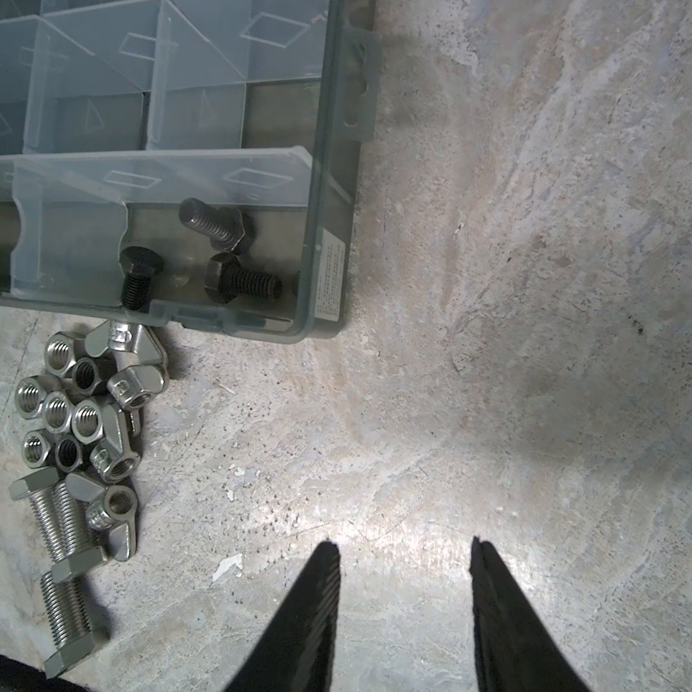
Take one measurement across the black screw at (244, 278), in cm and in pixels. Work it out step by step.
True span ≈ 3.6 cm
Opposite edges: (203, 278), (278, 278)
Apparent span = 278 - 203 = 75 px
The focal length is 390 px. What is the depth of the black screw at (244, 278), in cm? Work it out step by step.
Depth = focal length × true span / apparent span = 390 × 3.6 / 75 = 18.7 cm
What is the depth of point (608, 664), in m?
0.161
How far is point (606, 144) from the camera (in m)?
0.171
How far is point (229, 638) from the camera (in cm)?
20.6
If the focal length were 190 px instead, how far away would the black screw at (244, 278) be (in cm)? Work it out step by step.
Depth = focal length × true span / apparent span = 190 × 3.6 / 75 = 9.1 cm
